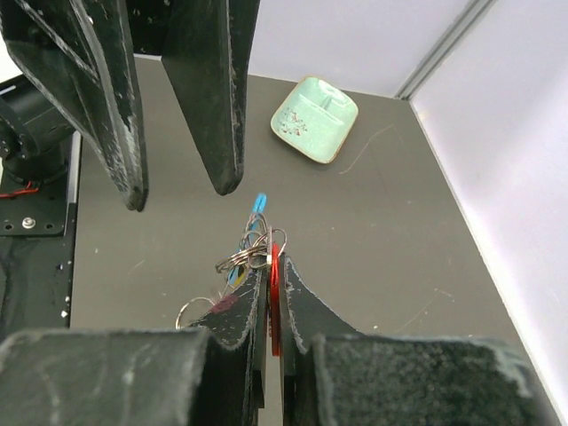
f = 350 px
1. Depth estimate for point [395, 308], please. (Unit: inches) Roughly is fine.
22 inches
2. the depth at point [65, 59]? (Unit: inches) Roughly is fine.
5 inches
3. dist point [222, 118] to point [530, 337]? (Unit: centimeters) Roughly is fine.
73 centimeters
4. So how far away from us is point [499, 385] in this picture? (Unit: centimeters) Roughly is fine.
3 centimeters
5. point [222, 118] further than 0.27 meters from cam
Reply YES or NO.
NO
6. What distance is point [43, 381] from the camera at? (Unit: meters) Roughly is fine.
0.03 meters
